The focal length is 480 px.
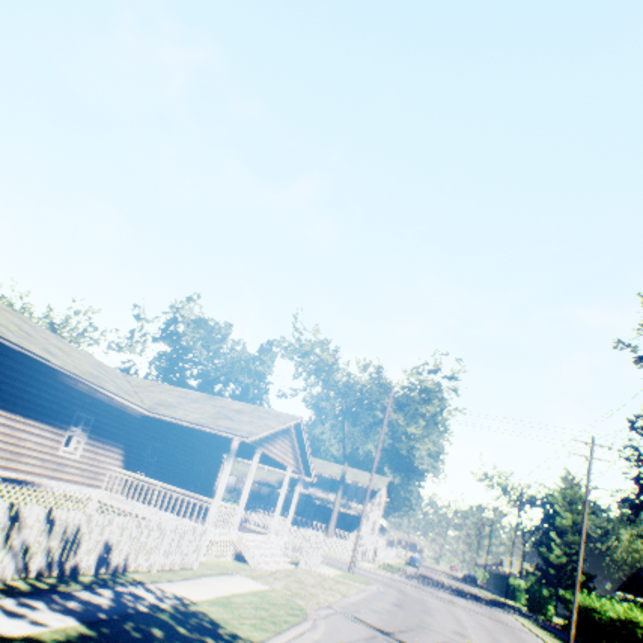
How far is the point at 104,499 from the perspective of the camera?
17.5 meters

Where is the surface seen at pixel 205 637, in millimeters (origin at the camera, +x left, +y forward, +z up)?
(2011, 7720, -5485)

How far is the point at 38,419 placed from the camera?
14.4m

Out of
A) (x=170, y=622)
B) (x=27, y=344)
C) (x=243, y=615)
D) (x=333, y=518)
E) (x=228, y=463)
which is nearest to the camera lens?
(x=170, y=622)

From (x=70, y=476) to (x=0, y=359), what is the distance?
215 inches

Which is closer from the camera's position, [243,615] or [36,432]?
[243,615]

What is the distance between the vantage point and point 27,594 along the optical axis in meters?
6.86

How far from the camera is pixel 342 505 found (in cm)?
5664

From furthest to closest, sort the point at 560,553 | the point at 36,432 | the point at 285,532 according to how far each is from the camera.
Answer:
the point at 560,553
the point at 285,532
the point at 36,432

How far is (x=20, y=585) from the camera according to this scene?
24.4ft

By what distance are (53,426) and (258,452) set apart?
806cm

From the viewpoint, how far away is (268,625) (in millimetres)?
9930

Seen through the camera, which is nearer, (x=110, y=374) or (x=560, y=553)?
(x=110, y=374)

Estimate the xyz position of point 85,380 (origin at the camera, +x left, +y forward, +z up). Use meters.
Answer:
(7.60, 14.50, -1.92)

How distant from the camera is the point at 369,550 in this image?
1960 inches

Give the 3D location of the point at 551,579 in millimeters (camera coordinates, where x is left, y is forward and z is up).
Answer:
(-29132, 63325, -33421)

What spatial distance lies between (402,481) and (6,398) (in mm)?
68039

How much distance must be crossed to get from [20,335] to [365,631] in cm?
1330

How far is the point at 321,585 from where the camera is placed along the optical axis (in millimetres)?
19108

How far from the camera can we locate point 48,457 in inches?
588

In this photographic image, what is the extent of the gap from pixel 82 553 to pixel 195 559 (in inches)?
218

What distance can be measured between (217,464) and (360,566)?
17535 mm

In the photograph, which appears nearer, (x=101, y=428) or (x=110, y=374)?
(x=101, y=428)
